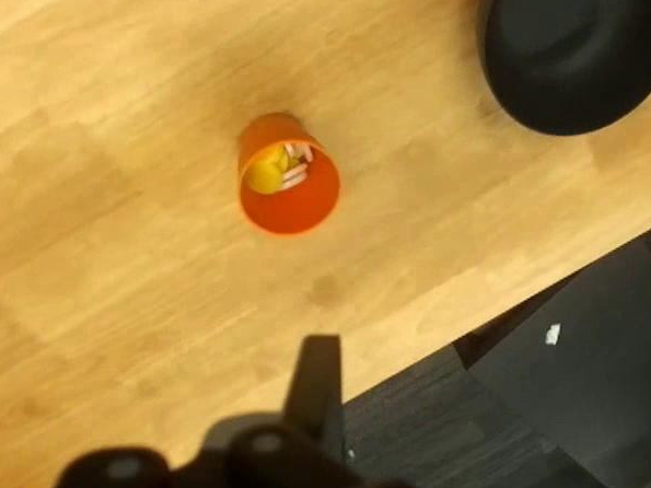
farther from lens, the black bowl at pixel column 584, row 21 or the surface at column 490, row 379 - The surface at column 490, row 379.
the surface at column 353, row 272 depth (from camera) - 29.3 in.
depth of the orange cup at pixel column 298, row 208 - 24.6 in.
